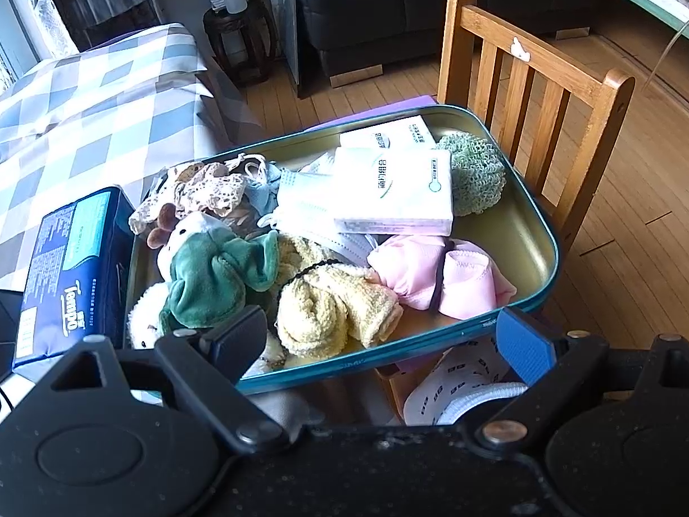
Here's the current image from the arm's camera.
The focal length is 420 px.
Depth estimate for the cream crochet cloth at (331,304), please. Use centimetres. Looks like 22.6 cm.
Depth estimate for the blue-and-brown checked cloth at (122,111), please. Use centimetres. Looks like 47.6 cm.
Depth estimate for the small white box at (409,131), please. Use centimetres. Looks like 33.4 cm.
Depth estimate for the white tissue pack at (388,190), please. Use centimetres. Looks like 24.3 cm.
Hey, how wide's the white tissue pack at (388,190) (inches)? Looks like 2.7 in.
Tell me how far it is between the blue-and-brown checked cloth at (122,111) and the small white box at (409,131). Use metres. Best guess: 0.405 m.
